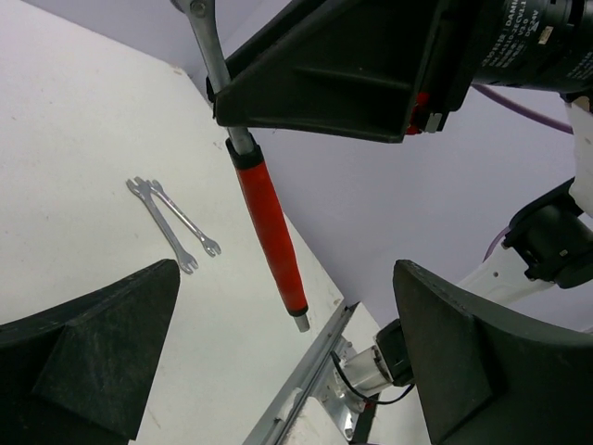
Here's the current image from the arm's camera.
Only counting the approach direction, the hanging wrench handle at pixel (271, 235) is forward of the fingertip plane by 1.1 inches.
